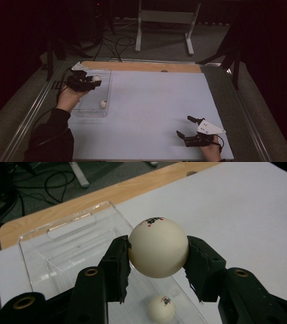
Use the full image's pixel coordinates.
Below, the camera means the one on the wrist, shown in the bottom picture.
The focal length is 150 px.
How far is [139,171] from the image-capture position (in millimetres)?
1479

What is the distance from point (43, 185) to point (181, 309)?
158.5 centimetres

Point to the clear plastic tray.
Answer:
(67, 245)

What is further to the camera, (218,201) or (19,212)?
(19,212)

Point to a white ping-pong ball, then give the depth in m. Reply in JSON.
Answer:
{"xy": [157, 247], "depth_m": 0.086}

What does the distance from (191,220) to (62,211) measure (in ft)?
1.05

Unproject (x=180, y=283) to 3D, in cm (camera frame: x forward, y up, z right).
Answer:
(26.9, -7.3, 6.7)

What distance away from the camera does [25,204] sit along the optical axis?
1.20 meters

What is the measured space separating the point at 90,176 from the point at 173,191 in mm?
1290

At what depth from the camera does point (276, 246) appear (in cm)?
32.0

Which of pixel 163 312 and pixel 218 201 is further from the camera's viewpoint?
pixel 218 201

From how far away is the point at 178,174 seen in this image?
0.47m

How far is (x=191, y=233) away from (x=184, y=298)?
14.5 centimetres

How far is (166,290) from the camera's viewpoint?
0.853 ft

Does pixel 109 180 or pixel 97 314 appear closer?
pixel 97 314

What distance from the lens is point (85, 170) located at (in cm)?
145.8

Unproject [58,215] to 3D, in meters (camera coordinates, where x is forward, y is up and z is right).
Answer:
(0.365, 0.069, -0.212)

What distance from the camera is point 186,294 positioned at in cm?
25.3

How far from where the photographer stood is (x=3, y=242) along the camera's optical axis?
1.047 ft
